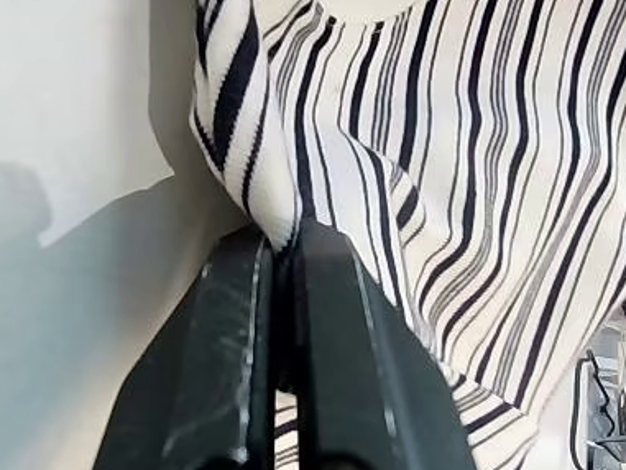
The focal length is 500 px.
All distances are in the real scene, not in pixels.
- Tell me the distance between the spot at 395,237 and the spot at 442,125. Round it.
- 4 centimeters
- Next, the distance between the spot at 222,326 and the spot at 41,385. Round it.
- 4 centimeters
- Please determine how far apart the spot at 324,10 and the spot at 122,199 are. Round it.
- 7 centimeters
- Which would the camera see as farther away: the spot at 56,270 or the spot at 324,10?
- the spot at 324,10
